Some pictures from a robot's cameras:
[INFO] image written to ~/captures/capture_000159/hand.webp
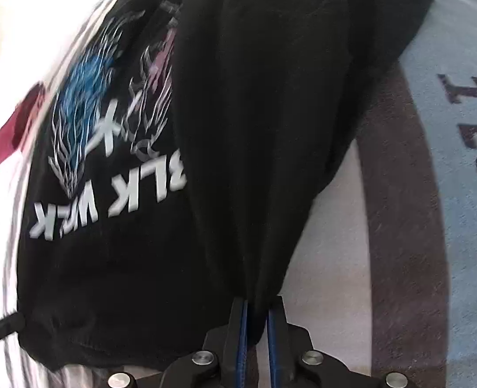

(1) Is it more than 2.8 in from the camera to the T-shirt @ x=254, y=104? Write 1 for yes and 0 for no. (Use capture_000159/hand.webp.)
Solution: 1
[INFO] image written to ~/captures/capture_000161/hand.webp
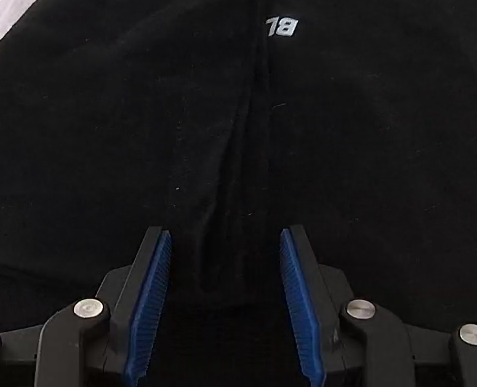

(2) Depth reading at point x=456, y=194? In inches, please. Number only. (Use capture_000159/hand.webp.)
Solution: 4.8
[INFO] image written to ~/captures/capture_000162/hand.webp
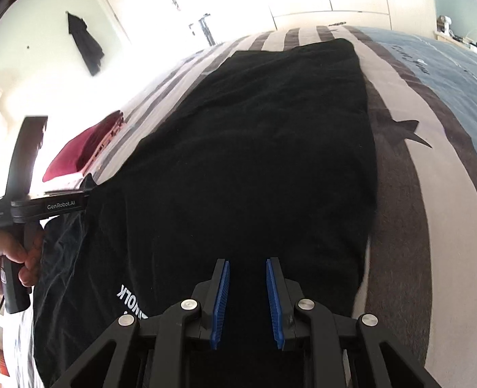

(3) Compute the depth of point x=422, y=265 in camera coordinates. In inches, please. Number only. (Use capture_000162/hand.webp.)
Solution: 3.4
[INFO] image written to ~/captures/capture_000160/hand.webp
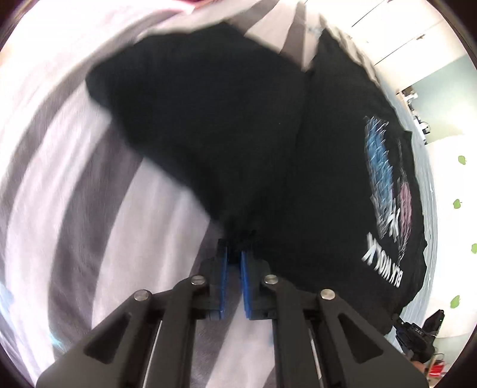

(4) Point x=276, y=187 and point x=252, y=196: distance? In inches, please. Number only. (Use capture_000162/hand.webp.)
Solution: 0.8
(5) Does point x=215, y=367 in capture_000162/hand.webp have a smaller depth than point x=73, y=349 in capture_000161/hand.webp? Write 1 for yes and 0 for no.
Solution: 0
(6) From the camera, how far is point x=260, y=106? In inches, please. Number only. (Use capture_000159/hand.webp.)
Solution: 5.5
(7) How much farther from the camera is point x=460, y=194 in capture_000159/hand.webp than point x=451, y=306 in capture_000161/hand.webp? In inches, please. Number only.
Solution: 0.8
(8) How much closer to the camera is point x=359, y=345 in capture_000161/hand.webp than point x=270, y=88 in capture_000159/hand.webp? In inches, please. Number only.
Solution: 2.6
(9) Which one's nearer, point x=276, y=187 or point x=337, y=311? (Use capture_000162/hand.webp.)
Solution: point x=337, y=311
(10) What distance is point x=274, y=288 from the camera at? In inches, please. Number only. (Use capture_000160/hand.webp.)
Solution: 2.7
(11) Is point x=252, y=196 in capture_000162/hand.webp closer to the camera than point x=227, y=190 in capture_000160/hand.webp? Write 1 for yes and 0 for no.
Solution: 0
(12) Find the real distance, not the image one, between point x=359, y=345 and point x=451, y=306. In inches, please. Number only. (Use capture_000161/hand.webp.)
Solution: 1.9
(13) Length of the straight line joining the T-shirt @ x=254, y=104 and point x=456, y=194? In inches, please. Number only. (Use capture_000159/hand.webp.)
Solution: 5.1
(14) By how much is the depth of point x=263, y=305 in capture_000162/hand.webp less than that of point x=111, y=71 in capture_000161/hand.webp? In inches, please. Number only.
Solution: 1.5
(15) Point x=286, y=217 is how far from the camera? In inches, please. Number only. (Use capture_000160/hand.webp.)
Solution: 5.2
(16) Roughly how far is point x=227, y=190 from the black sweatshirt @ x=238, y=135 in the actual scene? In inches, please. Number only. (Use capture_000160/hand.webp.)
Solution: 1.7
